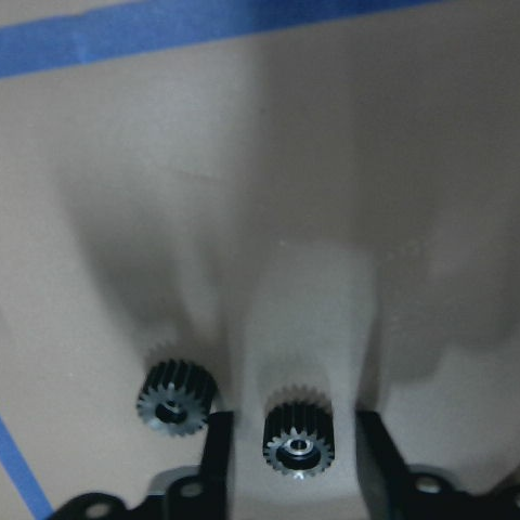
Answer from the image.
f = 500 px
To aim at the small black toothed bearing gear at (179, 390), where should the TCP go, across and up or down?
1.3 in to the left and 0.9 in up
